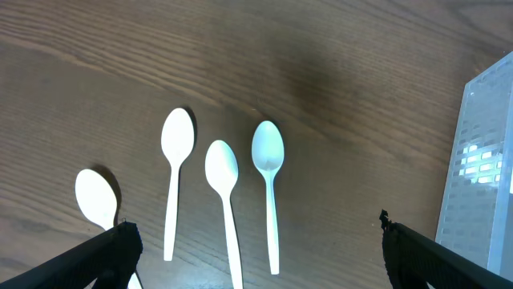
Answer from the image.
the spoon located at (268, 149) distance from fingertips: 20.8 centimeters
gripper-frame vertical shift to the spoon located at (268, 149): down by 6.5 centimeters
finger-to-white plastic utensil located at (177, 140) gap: 23.0 centimeters
